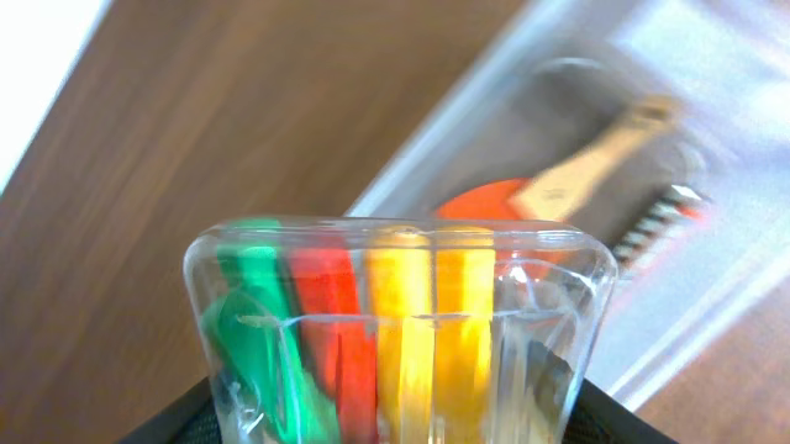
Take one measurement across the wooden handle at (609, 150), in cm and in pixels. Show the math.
Actual size ~ 14.2 cm
Edge pixels: (527, 217), (673, 98)
Size in the image = sqrt((673 - 527)**2 + (217 - 98)**2) = 188 px
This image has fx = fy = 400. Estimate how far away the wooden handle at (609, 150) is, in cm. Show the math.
Distance = focal length * actual size / size in the image = 400 * 14.2 / 188 = 30.2 cm
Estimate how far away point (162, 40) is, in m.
0.369
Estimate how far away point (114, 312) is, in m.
0.379
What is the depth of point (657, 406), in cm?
30.3
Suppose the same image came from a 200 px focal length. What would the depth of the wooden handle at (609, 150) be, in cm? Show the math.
Distance = focal length * actual size / size in the image = 200 * 14.2 / 188 = 15.1 cm
